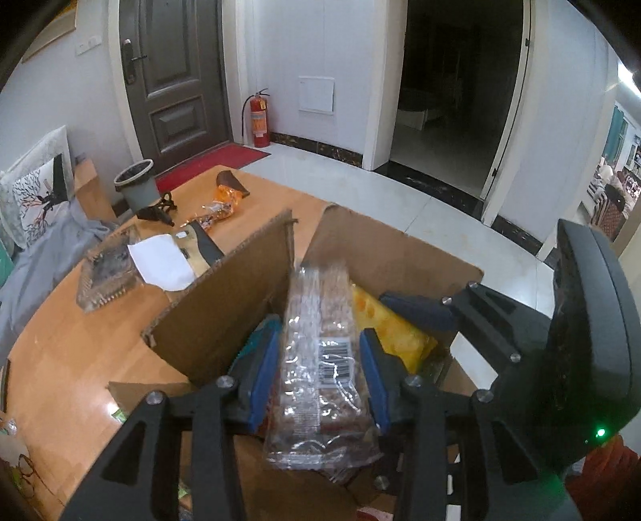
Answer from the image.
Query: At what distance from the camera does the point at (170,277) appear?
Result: about 0.263 metres
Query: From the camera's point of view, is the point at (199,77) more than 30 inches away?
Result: yes
